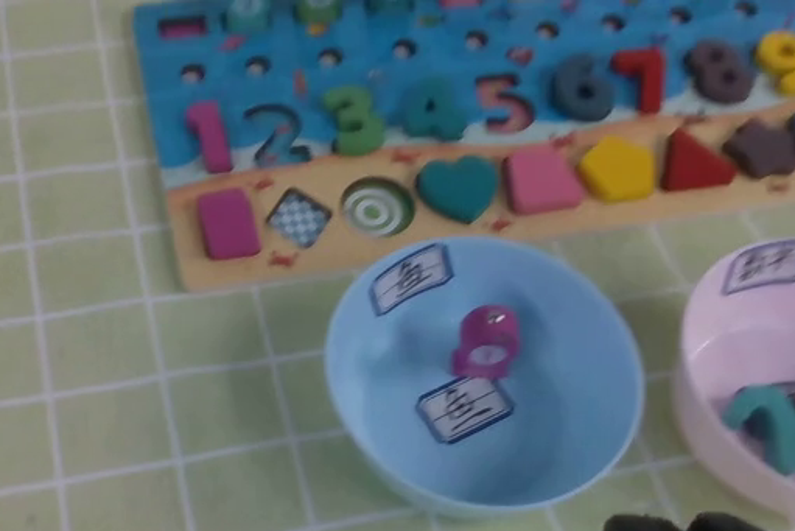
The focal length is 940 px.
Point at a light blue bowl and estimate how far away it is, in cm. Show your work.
Location: (559, 452)
Edge pixels: (465, 238), (503, 509)
Span in pixels = √((503 - 465)² + (509 - 238)²) = 274 px
True span ≈ 11.0 cm
Depth = focal length × true span / span in pixels = 940 × 11.0 / 274 = 37.7 cm
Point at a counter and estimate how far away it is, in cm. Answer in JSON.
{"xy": [14, 469], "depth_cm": 38.0}
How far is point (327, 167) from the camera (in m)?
0.450
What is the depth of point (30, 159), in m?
0.451
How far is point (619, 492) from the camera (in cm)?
38.2
